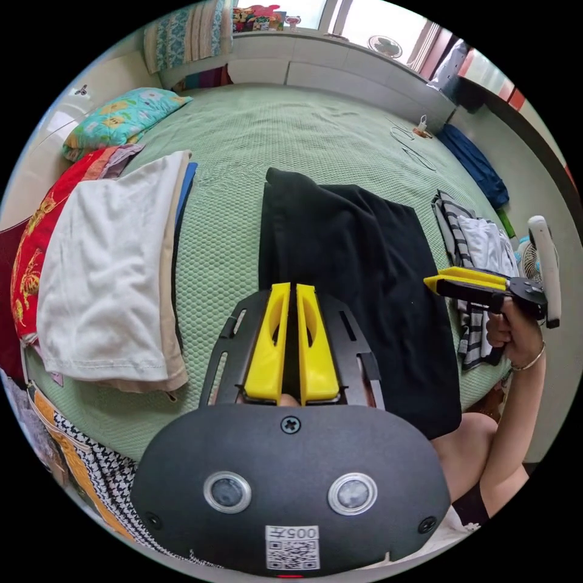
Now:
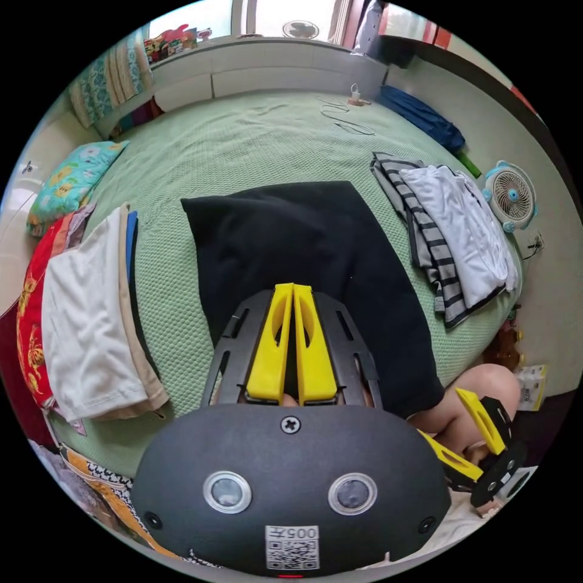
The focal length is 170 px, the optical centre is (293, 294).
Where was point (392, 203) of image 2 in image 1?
[445, 242]
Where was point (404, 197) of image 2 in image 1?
[457, 241]
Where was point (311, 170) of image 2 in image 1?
[384, 187]
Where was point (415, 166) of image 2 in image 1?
[470, 215]
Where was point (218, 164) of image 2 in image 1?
[296, 148]
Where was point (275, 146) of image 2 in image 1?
[352, 152]
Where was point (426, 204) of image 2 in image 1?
[474, 254]
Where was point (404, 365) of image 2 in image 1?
[427, 393]
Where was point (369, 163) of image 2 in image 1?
[431, 199]
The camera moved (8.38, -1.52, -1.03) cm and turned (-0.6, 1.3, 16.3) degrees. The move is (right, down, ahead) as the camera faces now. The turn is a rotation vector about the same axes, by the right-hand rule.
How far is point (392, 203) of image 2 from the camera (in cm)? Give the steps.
Match in image 1: (445, 242)
Lens distortion: too large to triangulate
Depth by eye ≈ 31.9 cm
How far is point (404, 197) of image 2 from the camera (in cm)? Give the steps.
Match in image 1: (457, 241)
Lens distortion: too large to triangulate
Depth by eye ≈ 28.6 cm
